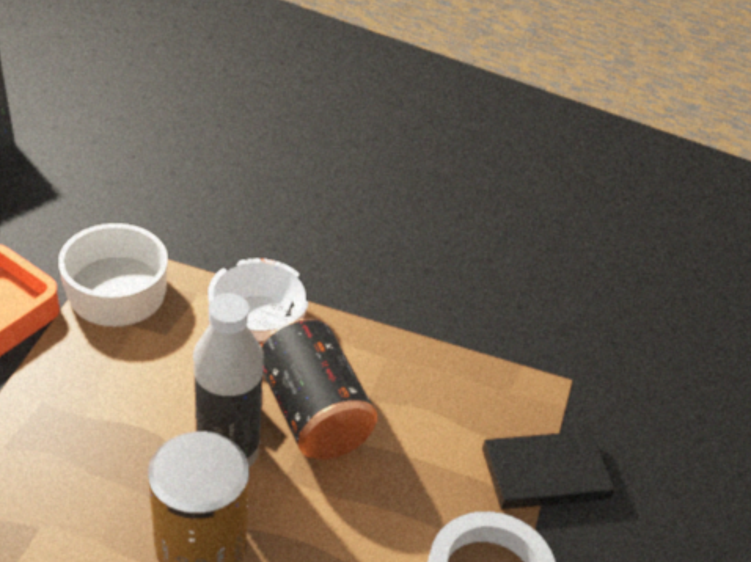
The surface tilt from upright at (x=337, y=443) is 0°.
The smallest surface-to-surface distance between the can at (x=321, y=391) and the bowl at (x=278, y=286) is 1.0 inches.
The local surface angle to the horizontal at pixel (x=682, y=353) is 0°.
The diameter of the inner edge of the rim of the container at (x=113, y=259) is 3.7 inches.
